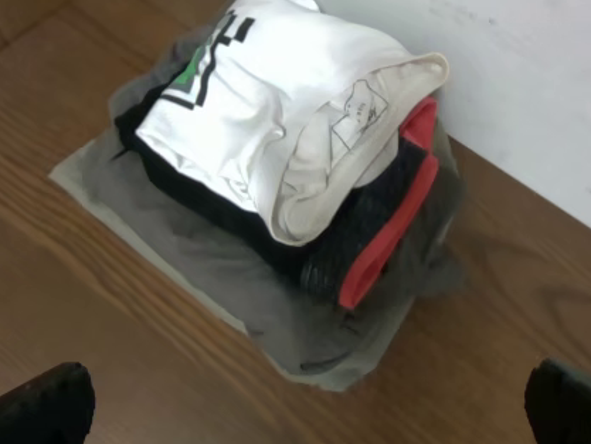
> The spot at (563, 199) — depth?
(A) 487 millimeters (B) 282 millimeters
(A)
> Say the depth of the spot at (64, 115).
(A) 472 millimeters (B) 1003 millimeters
(A)
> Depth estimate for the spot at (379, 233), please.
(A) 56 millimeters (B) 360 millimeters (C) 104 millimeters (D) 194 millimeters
(B)
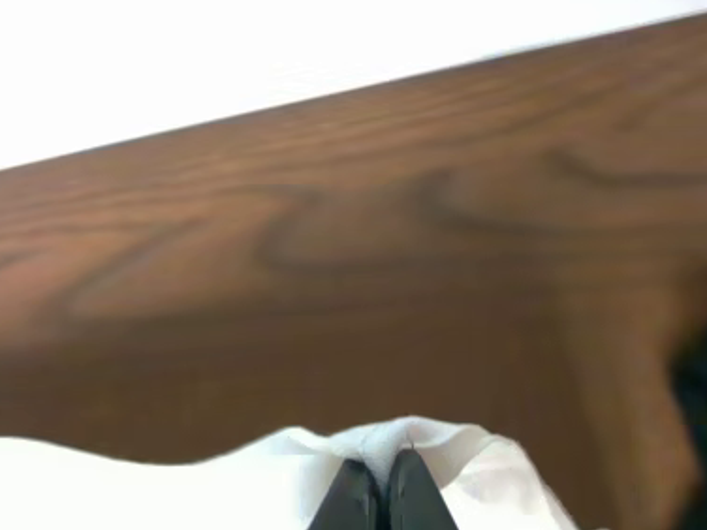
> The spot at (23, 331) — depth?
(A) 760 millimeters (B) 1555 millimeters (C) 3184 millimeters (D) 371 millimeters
(D)
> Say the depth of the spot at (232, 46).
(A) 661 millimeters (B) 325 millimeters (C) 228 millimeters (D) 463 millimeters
(B)
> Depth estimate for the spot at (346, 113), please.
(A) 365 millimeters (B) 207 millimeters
(A)
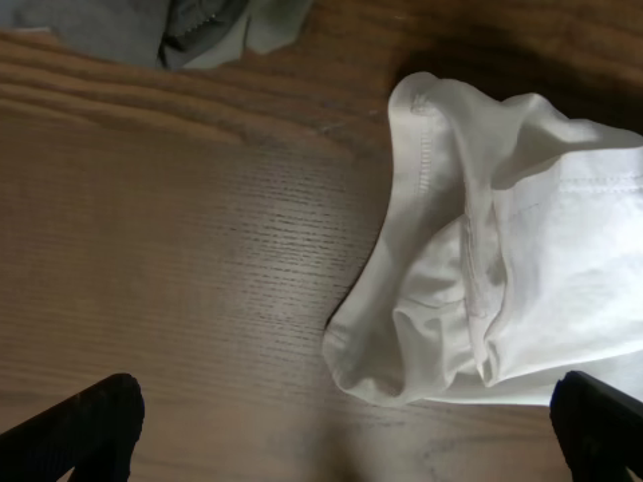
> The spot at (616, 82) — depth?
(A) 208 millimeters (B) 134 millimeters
(A)
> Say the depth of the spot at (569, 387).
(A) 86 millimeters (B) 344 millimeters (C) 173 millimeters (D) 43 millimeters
(A)
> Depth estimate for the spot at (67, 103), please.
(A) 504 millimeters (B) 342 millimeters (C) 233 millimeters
(C)
